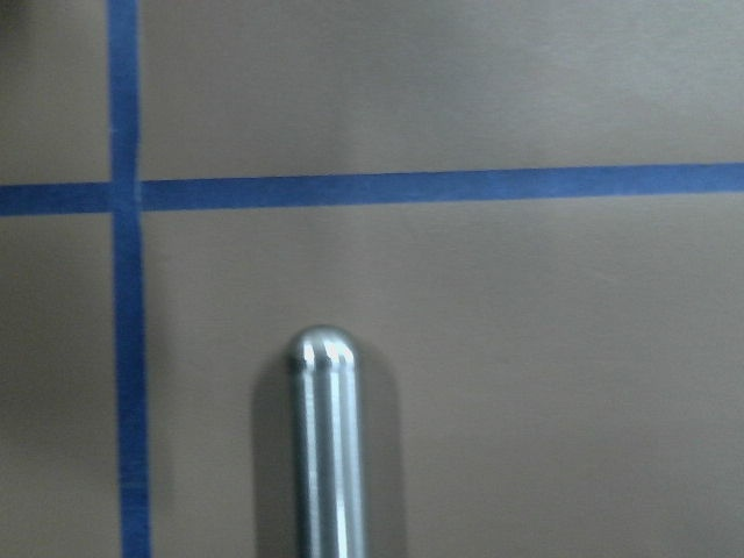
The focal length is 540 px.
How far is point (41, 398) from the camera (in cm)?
17.1
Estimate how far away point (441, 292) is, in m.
0.174
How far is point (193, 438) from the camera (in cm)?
17.2
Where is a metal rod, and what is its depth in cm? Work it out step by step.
Location: (331, 531)
Edges: (295, 444), (360, 440)
Span in pixels = sqrt((360 - 295)**2 + (444 - 440)**2) = 65 px
True span ~ 2.0 cm
Depth = focal length * true span / span in pixels = 540 * 2.0 / 65 = 16.6 cm
